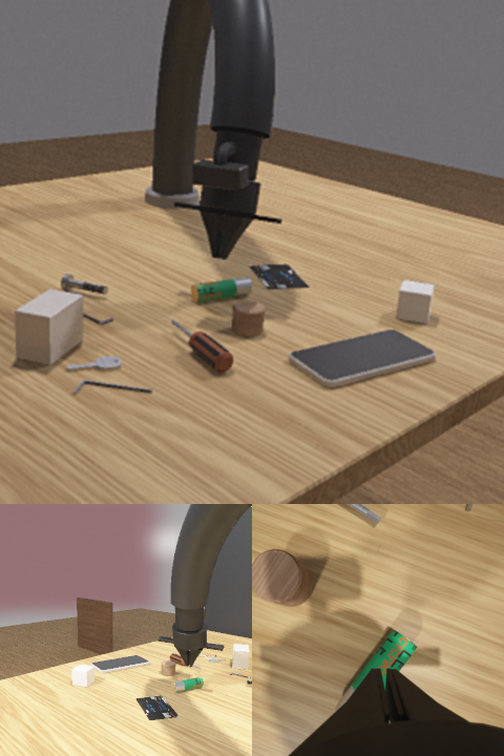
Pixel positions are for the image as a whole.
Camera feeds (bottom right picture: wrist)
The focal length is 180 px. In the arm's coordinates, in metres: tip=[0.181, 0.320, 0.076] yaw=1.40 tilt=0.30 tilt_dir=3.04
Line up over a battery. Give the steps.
Battery: pixel (385, 659)
Going straight down, the gripper lands at: (378, 667)
Gap right in the picture ≈ 0.005 m
Gap up in the picture ≈ 0.006 m
Picture right, in the arm's axes = (cos(yaw), sin(yaw)) = (cos(1.40), sin(1.40)) = (0.170, 0.985)
Picture up, in the arm's axes = (-sin(yaw), cos(yaw)) = (-0.985, 0.170)
Move = gap right × picture right + gap up × picture up = 0.005 × (0.170, 0.985) + 0.006 × (-0.985, 0.170) = (-0.005, 0.006) m
Target = tip + move = (0.181, 0.320) + (-0.005, 0.006) = (0.176, 0.326) m
Distance to move = √((-0.005)² + 0.006²) = 0.008 m
Lined up before the move (within 0.02 m)? 0.008 < 0.02, so yes
